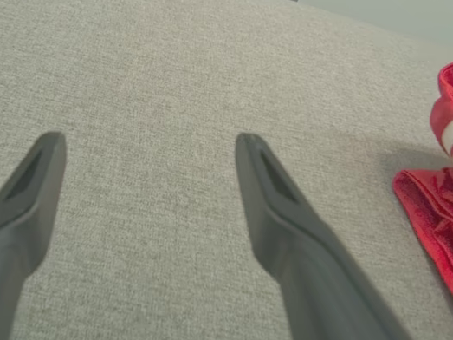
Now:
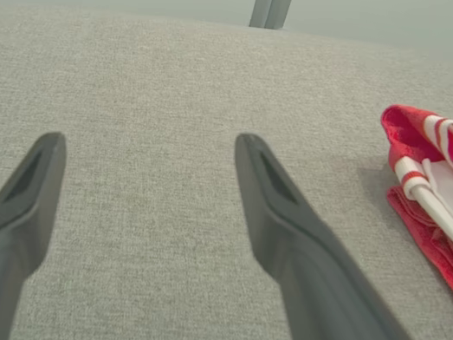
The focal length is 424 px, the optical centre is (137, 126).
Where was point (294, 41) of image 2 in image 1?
[311, 14]
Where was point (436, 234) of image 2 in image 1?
[441, 225]
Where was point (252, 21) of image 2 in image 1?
out of view
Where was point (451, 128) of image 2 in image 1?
moved
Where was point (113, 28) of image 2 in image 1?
out of view
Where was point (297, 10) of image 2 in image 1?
out of view
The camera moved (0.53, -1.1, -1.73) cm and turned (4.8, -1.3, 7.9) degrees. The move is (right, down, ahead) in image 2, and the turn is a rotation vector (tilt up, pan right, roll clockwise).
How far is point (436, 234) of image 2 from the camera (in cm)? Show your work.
Match in image 1: (441, 225)
Lens distortion: too large to triangulate
Estimated depth ≈ 21.9 cm
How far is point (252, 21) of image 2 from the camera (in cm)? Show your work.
Match in image 1: out of view, so can't triangulate
Estimated depth ≈ 75.2 cm
